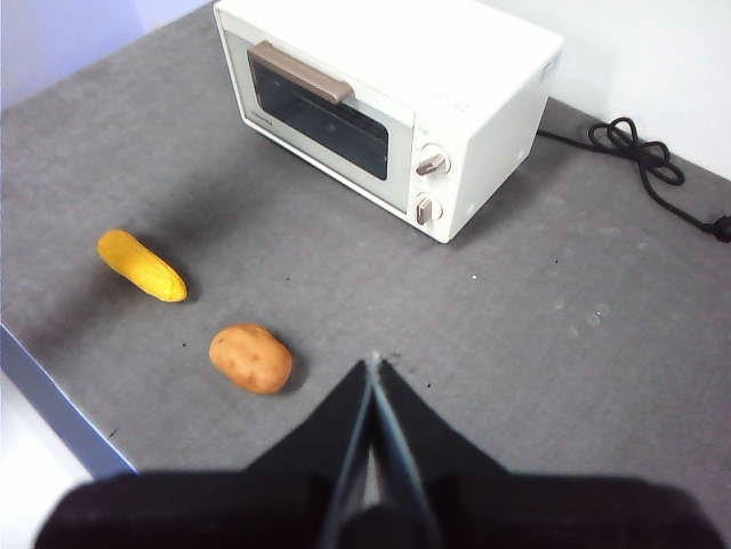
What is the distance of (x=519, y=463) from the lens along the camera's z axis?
0.521m

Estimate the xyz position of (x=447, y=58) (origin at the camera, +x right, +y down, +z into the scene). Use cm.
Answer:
(7.7, -22.9, 55.4)

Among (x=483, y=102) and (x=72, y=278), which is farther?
(x=72, y=278)

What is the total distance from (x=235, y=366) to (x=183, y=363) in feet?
0.288

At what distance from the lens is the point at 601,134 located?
2.589ft

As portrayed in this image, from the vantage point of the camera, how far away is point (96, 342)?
58.5 cm

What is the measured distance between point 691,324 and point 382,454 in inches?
24.75

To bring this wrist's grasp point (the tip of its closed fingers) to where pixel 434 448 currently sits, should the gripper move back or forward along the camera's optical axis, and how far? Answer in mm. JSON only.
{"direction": "back", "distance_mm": 47}

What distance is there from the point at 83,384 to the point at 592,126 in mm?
753

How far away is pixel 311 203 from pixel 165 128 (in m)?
0.270

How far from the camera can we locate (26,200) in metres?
0.696

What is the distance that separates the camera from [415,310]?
0.617 metres

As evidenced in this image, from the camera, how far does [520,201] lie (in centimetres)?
71.6

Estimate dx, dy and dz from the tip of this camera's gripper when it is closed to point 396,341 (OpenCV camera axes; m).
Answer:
(0.026, 0.053, 0.461)

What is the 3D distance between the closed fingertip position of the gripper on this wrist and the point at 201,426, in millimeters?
461

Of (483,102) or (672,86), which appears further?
(672,86)

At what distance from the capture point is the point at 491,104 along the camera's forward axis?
51.7cm

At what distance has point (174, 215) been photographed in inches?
27.16

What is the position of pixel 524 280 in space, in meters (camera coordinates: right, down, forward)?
(0.187, 0.010, 0.644)

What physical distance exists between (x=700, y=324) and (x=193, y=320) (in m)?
0.598

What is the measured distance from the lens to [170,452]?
1.710 ft

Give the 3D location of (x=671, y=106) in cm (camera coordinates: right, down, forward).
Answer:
(41.8, -23.4, 73.1)

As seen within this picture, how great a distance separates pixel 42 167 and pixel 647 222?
33.10 inches

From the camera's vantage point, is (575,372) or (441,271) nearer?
(575,372)

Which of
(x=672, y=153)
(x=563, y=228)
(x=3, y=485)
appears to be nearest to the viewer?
(x=3, y=485)

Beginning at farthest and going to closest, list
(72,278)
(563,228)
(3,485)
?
(563,228) > (72,278) > (3,485)

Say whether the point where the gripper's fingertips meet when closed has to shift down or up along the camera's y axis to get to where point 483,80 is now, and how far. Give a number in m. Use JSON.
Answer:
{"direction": "up", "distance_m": 0.225}
